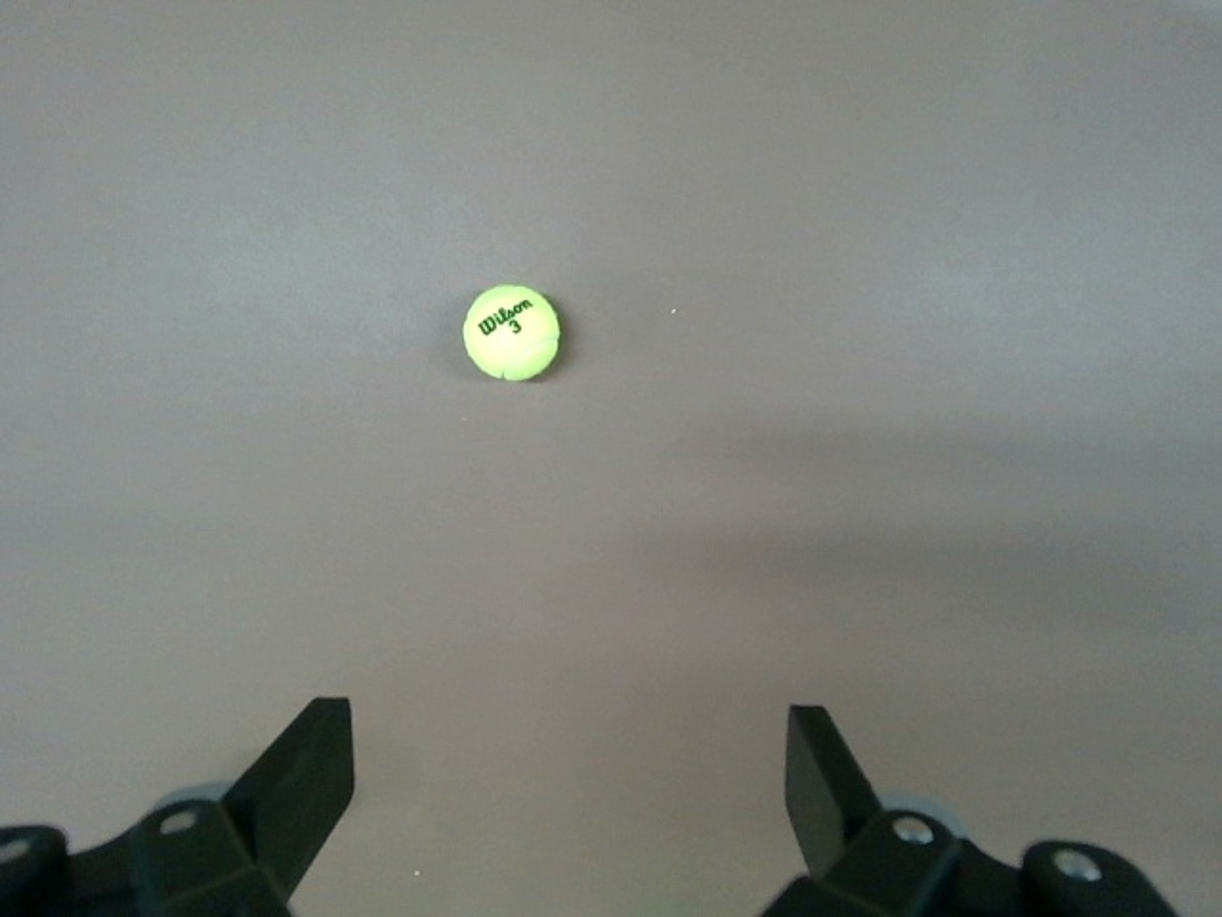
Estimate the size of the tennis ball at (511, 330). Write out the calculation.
Real size ≈ 6.6 cm
Edges: (511, 285), (511, 379)
Apparent size = 379 - 285 = 94 px
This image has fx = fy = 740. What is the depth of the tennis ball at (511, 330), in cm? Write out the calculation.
Distance from the camera = focal length * real size / apparent size = 740 * 6.6 / 94 = 52.0 cm
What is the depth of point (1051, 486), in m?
0.60
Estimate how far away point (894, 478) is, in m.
0.60
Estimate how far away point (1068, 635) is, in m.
0.62
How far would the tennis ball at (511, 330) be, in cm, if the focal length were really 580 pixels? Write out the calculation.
Distance from the camera = focal length * real size / apparent size = 580 * 6.6 / 94 = 40.7 cm
